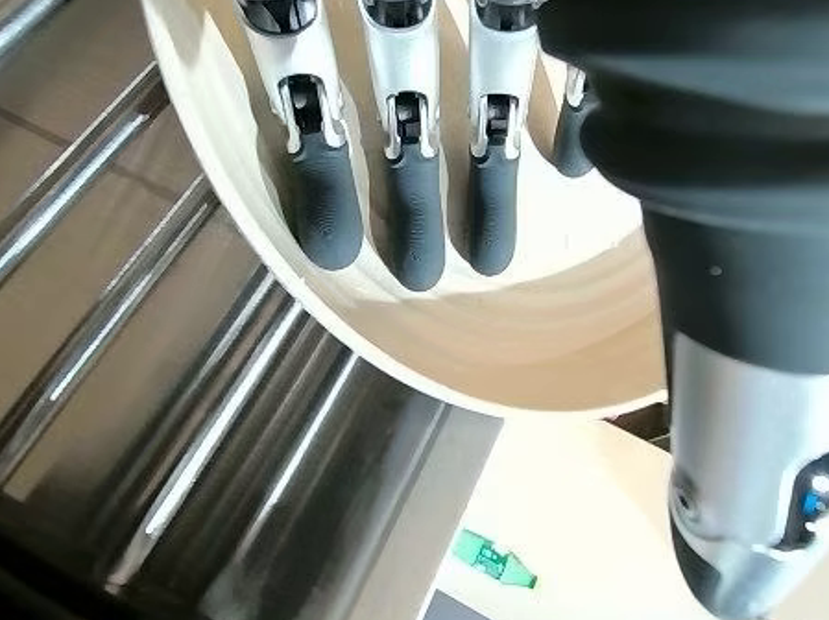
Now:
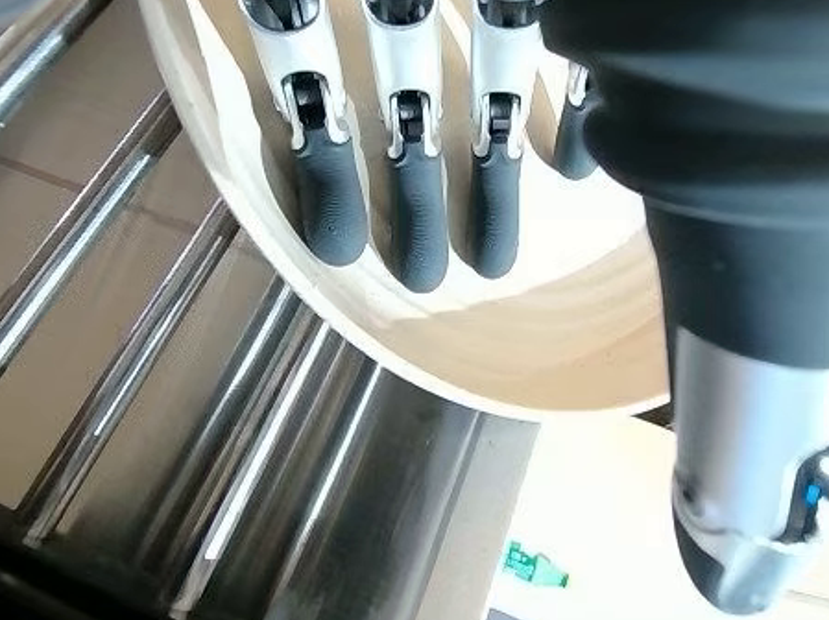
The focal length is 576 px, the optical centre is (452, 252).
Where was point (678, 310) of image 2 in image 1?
on the gripper
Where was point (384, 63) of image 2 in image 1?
moved
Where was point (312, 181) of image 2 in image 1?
moved
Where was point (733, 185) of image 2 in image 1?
on the gripper
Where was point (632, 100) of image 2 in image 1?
on the gripper
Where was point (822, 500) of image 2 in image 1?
on the gripper
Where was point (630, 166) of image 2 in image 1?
on the gripper
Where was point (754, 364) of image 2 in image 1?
on the gripper
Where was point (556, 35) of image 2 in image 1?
on the gripper
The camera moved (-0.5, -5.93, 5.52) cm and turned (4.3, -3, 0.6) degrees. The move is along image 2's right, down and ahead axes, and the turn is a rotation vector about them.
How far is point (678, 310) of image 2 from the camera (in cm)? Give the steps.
In image 1: it moves with the camera, so can't triangulate
Depth ≈ 7.0 cm
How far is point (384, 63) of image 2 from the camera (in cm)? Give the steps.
In image 1: it moved, so can't triangulate
Depth ≈ 13.0 cm
